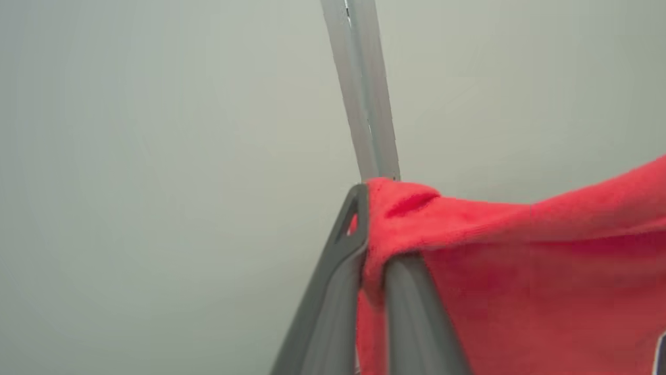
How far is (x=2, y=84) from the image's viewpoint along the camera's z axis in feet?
1.01

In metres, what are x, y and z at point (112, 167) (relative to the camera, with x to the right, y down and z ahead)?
(-0.247, -0.023, 0.378)

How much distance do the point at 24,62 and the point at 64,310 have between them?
0.30 meters

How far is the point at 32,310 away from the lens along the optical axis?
410mm

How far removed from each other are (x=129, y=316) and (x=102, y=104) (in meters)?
0.29

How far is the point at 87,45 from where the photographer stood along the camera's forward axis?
33.1cm

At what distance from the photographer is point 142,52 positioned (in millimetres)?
349

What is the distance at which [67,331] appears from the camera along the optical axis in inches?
17.29

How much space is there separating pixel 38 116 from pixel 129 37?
11.9 centimetres

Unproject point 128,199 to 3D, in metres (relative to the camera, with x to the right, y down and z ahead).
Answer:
(-0.242, 0.014, 0.400)

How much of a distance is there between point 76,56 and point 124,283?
27.9cm

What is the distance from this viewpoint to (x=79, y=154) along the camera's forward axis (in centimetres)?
35.7

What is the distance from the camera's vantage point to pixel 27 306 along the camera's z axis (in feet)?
1.33

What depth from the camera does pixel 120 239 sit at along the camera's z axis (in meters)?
0.41

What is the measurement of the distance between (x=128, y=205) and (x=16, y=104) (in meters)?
0.14

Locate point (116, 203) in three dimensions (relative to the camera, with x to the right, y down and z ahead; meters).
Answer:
(-0.251, 0.019, 0.393)

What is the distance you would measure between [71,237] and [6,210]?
2.59 inches

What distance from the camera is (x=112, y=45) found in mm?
338
